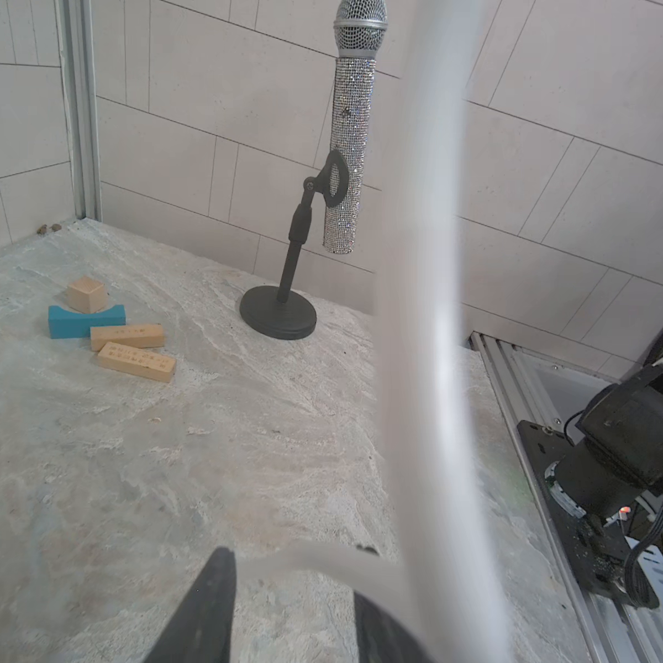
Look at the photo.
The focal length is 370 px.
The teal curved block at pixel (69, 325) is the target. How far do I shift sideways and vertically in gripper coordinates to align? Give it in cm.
24.2 cm left and 7.2 cm down
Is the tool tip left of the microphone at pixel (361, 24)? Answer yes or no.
Yes
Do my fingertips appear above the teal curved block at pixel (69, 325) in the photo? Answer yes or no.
No
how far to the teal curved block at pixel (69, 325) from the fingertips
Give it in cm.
Roughly 39.4 cm
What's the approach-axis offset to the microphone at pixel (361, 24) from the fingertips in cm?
Roughly 36.5 cm
